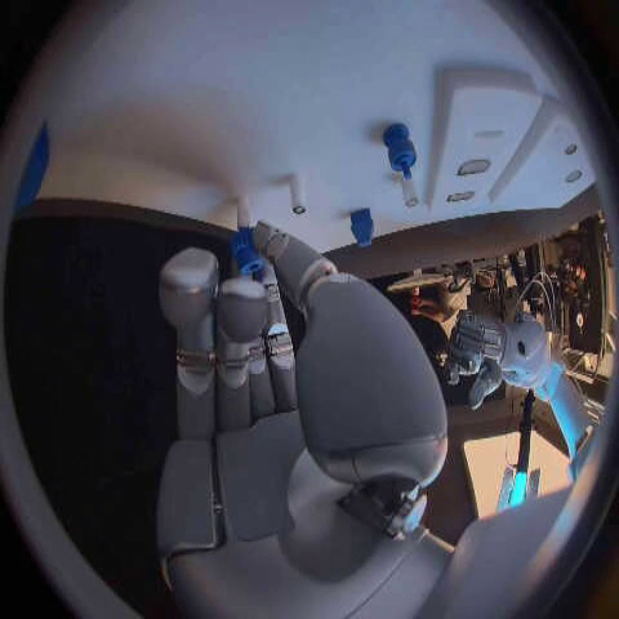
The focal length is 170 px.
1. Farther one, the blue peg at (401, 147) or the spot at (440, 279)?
the spot at (440, 279)
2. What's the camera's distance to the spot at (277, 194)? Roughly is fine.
4 inches
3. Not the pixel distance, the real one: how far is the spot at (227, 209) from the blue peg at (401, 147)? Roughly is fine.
5 inches
